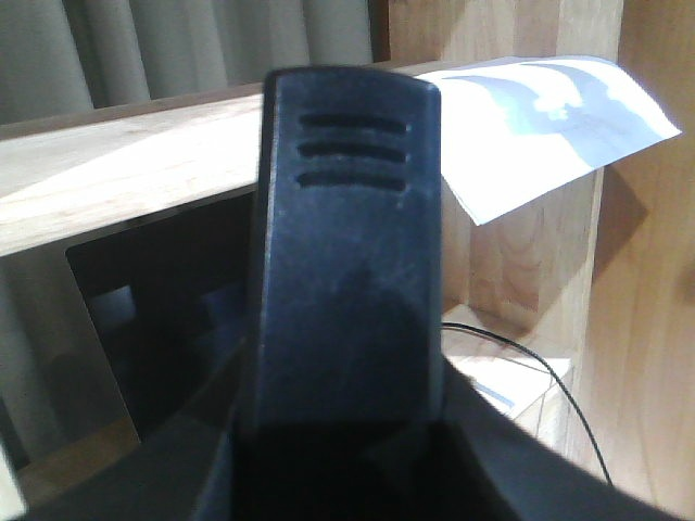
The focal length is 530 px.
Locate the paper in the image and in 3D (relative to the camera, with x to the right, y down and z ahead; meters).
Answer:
[554,121], at (0.171, -0.090, 0.419)

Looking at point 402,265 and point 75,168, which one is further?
point 75,168

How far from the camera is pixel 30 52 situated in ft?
1.68

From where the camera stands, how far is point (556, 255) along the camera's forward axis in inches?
25.09

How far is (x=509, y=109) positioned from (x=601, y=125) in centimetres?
8.6

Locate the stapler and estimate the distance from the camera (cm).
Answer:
(344,238), 8.9 cm

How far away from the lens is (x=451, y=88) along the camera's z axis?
42.0 cm

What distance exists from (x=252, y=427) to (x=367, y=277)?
0.03m

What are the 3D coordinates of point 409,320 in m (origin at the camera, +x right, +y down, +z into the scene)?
(0.012, 0.014, 0.087)

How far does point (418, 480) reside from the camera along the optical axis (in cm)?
8.3

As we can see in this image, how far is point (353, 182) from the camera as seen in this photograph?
90mm

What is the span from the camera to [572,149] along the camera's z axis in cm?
40.4

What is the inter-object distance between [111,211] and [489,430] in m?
0.22

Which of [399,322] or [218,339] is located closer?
[399,322]

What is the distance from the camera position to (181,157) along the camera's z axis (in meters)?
0.31

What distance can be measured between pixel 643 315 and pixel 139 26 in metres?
0.72

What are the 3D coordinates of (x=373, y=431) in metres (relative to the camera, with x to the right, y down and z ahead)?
(0.006, 0.030, 0.083)

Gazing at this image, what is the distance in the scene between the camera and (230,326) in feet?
2.03

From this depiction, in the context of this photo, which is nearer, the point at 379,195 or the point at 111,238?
the point at 379,195
